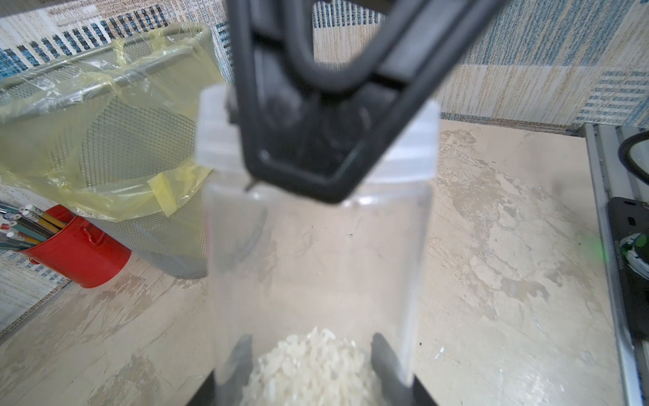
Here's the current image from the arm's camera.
> Of the point at x=439, y=154 and the point at x=70, y=364, which one is farther from the camera?
That's the point at x=439, y=154.
> Which one is more in the foreground, the point at x=485, y=217 or the point at x=517, y=119?
It's the point at x=485, y=217.
> Give the depth of the point at x=98, y=219 relative to the camera. Roughly is fine.
Roughly 23 cm from the viewpoint.
> For this image, determine the depth of the point at x=140, y=261. Roughly is fine.
Roughly 41 cm from the viewpoint.
